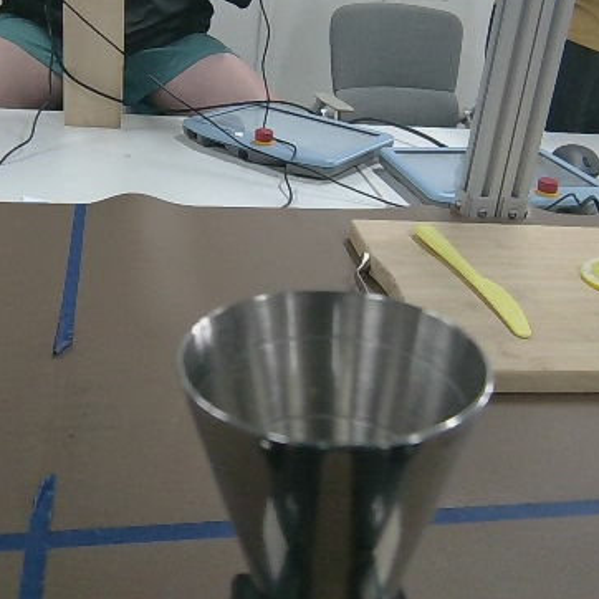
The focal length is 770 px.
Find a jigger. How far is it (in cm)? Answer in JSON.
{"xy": [335, 401], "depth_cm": 14.6}
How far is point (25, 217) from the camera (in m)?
0.668
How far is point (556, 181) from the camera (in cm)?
108.1
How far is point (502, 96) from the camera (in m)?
0.708
